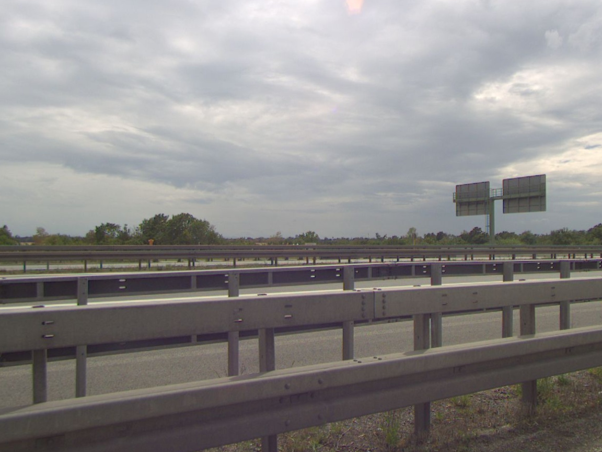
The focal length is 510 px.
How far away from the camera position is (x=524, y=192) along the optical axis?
207 ft

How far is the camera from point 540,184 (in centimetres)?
6219

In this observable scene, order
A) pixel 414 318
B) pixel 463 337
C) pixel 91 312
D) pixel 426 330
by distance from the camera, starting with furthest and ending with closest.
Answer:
pixel 91 312 → pixel 426 330 → pixel 463 337 → pixel 414 318

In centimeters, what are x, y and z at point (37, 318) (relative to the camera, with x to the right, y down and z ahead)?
(-431, 145, 835)

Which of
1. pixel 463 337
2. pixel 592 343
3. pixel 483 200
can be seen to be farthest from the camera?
pixel 483 200

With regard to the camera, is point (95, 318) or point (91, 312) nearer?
point (95, 318)

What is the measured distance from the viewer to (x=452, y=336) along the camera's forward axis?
25.4ft

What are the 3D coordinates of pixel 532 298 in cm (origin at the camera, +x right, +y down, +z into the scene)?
(197, 59, 441)

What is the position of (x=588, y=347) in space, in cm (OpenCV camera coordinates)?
(253, 102, 456)

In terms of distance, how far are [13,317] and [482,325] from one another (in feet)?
25.5

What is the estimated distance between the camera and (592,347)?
4.56m

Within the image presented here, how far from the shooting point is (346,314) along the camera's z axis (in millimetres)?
3346

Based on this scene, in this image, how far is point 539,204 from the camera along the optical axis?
62.3m

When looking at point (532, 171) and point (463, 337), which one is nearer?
point (463, 337)

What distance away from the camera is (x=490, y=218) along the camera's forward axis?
222ft

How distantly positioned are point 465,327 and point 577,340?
4066mm

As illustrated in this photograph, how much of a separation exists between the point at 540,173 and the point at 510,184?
165 inches

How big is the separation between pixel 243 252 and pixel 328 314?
18.9m

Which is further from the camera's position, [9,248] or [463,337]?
[9,248]

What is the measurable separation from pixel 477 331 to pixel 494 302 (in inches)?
168

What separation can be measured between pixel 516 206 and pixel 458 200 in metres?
9.52

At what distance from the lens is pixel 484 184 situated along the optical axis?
221 ft

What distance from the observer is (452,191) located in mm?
73403
